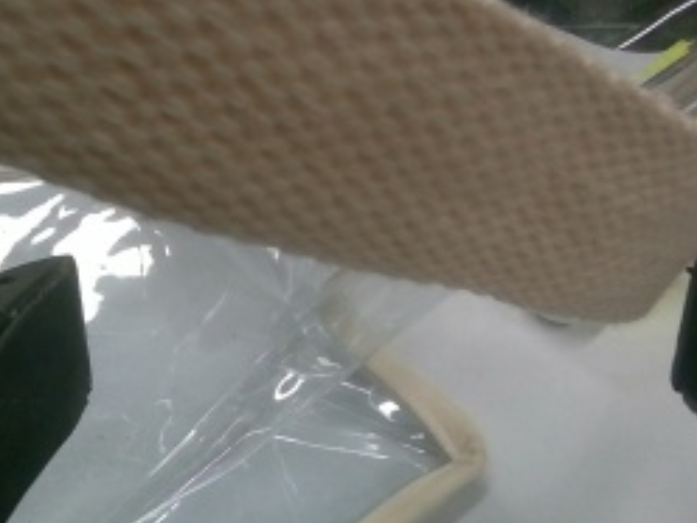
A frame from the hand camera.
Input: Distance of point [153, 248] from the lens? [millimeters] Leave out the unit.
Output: 236
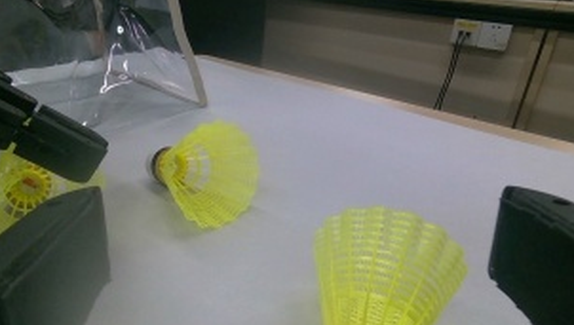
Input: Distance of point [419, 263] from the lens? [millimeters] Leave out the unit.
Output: 162
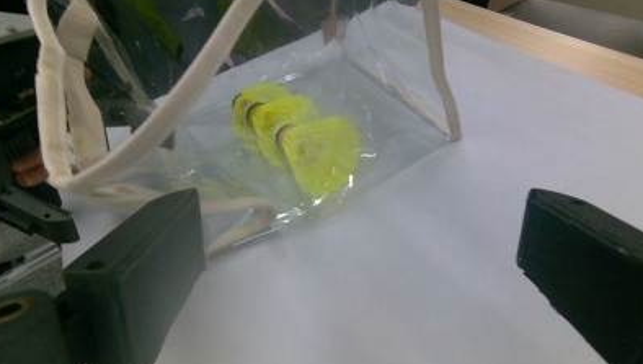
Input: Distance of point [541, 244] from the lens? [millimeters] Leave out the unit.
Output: 86
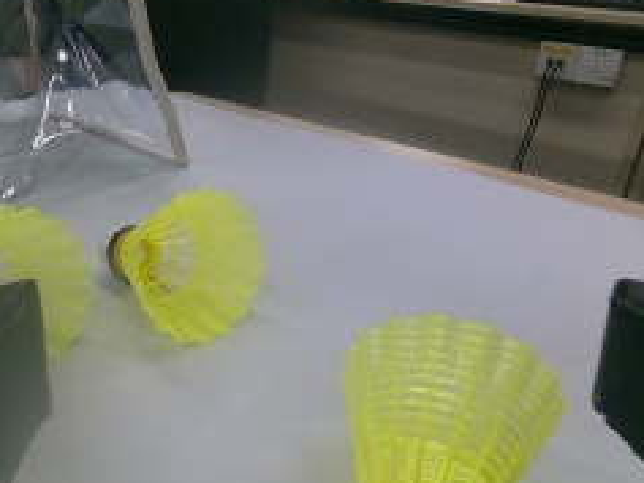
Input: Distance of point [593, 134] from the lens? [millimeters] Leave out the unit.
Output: 1467
